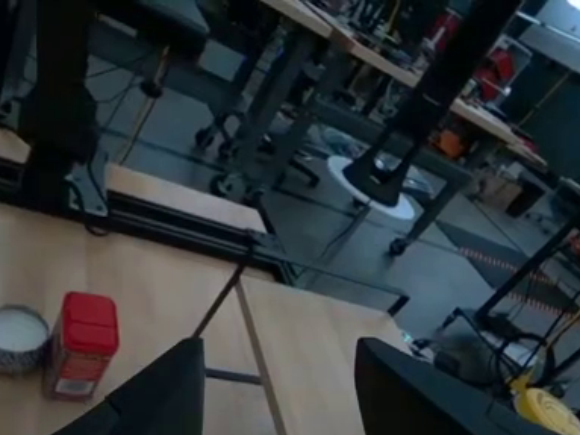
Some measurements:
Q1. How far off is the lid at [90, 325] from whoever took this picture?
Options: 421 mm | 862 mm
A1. 421 mm

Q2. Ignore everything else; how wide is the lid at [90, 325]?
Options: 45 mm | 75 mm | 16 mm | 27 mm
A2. 45 mm

